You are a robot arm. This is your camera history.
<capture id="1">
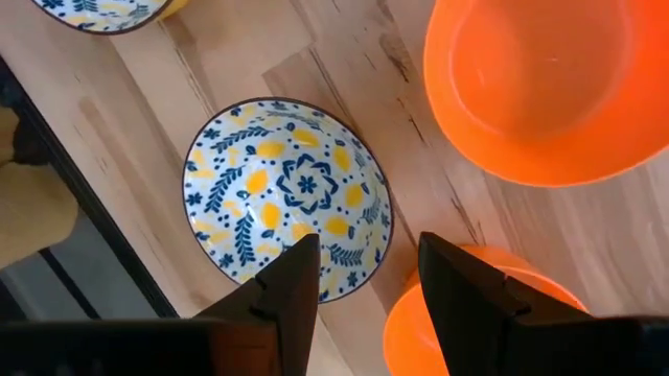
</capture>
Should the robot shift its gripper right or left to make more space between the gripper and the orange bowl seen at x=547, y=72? left
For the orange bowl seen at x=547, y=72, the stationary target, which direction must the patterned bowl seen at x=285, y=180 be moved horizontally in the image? right
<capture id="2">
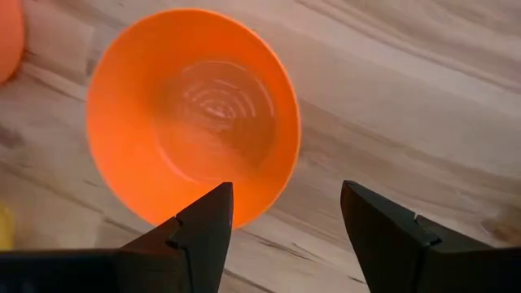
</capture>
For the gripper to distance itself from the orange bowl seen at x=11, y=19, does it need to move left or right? right
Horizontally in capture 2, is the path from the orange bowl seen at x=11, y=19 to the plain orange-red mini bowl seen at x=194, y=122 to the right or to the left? right
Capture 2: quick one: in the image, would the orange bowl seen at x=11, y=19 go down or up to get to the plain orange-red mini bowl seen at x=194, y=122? down
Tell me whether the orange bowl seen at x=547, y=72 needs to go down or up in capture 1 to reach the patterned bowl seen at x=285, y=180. down
